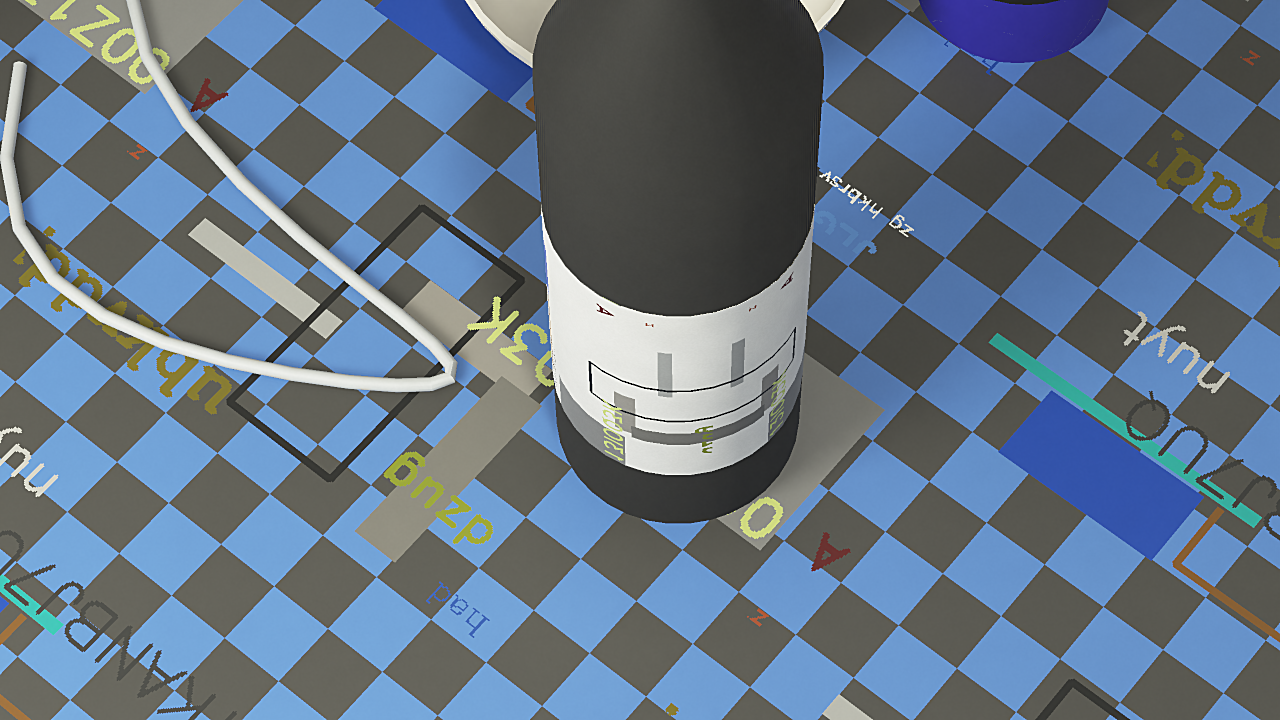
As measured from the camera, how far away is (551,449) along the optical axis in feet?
3.964

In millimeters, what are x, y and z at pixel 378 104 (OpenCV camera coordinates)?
(-100, -97, 1277)

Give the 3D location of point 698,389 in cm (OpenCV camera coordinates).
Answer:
(1.9, 1.0, 110.2)

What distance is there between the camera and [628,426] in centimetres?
113.3

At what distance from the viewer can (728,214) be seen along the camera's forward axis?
1005mm

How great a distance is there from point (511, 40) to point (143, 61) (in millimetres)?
152

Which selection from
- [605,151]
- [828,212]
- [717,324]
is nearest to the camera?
[605,151]

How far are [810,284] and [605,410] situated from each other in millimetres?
139

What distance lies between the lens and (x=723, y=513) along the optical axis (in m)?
1.194

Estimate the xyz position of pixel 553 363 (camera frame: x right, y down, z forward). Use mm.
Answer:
(-30, 1, 1161)

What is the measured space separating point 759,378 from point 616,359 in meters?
0.052

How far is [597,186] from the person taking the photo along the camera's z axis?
39.36 inches

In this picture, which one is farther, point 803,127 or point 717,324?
point 717,324

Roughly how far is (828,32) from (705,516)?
0.213 meters

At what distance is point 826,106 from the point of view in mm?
1275

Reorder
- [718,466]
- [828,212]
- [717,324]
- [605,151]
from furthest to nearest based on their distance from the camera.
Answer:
[828,212] → [718,466] → [717,324] → [605,151]

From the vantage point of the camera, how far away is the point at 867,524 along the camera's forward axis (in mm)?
1193

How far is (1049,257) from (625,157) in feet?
0.993

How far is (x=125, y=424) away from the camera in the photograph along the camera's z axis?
1214 millimetres

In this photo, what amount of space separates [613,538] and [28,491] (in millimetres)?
211

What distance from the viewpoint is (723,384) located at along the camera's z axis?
43.45 inches

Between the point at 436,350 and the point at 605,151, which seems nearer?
the point at 605,151
